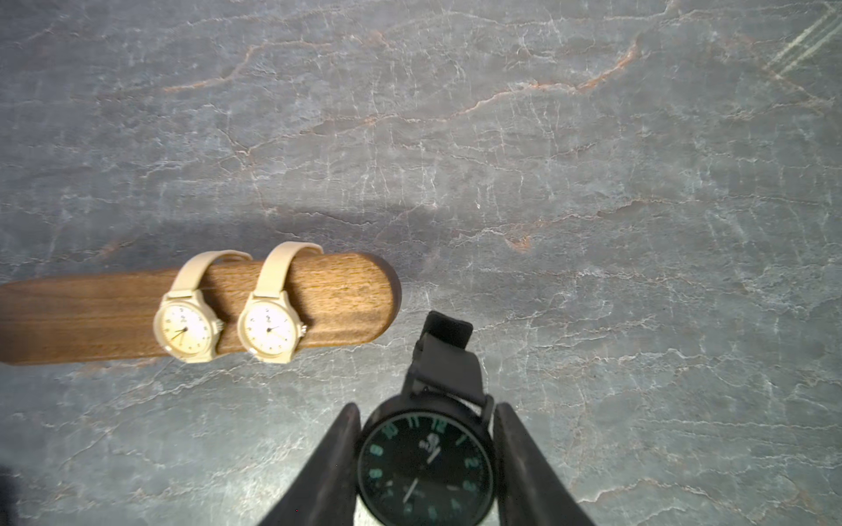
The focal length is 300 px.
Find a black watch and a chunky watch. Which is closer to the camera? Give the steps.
Black watch: pixel (425, 450), depth ≈ 7.8 cm
Chunky watch: pixel (185, 324), depth ≈ 15.8 cm
Compare the depths: 7.8 < 15.8
Closer: black watch
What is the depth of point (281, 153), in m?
0.29
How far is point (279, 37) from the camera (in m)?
0.32
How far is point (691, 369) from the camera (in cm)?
21.4
